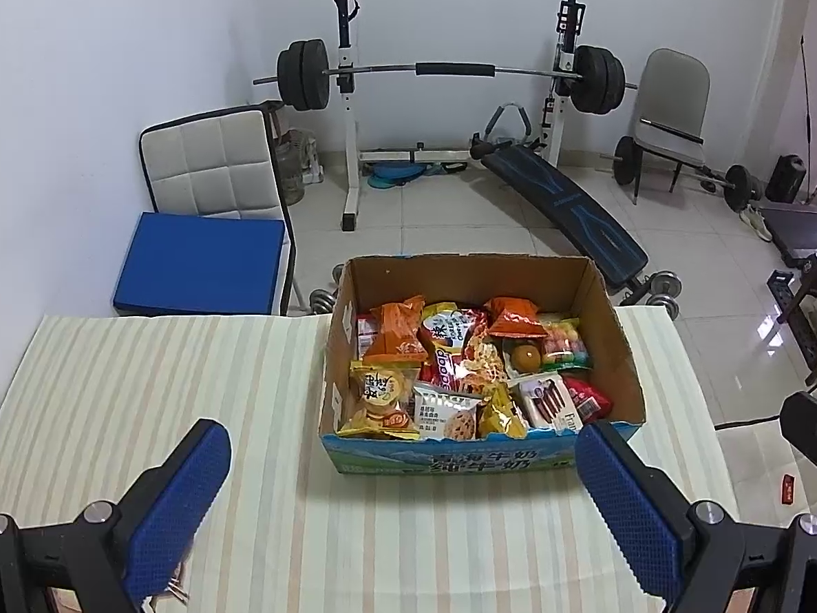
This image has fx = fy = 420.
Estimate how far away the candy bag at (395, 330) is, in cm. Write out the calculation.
True size ~ 7.6 cm
Edges: (395, 303), (395, 363)
Size in pixels = 363 - 303 = 60 px
Depth = focal length * true size / size in pixels = 420 * 7.6 / 60 = 53.2 cm
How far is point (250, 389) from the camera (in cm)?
54.8
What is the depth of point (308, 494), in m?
0.447
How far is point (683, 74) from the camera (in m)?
1.486
